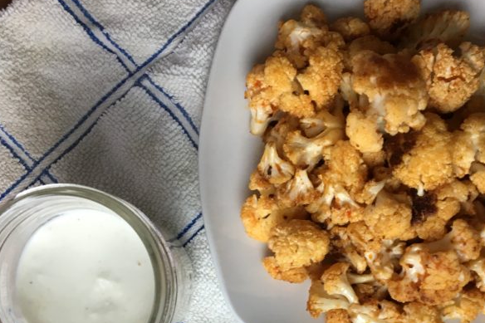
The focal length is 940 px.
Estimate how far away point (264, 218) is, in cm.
39.3
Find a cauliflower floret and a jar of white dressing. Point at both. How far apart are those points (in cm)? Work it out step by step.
Cauliflower floret: pixel (390, 90), depth ≈ 36.4 cm
Jar of white dressing: pixel (72, 285), depth ≈ 38.3 cm
Offset in the image plane ≈ 14.7 cm
Depth offset = 38.3 - 36.4 = 1.9 cm
Distance = √(offset in the image plane² + depth offset²) = √(14.7² + 1.9²) = 14.8 cm
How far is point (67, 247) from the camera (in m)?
0.383
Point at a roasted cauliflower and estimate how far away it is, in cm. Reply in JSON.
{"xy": [411, 165], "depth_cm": 37.6}
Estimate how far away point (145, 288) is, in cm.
38.2
